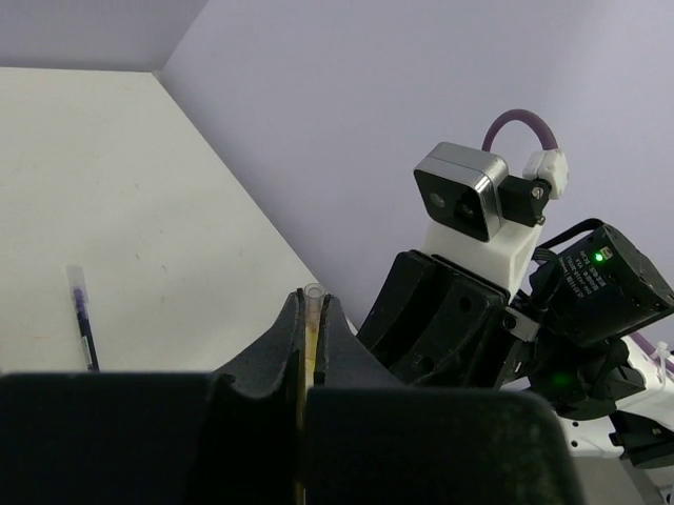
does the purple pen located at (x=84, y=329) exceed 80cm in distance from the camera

No.

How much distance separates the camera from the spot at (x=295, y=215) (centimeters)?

80cm.

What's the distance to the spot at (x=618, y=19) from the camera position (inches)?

21in.

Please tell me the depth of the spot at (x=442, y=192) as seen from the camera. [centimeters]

21cm.

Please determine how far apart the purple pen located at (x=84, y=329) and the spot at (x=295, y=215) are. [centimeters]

45cm.

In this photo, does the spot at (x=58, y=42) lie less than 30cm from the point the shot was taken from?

No.

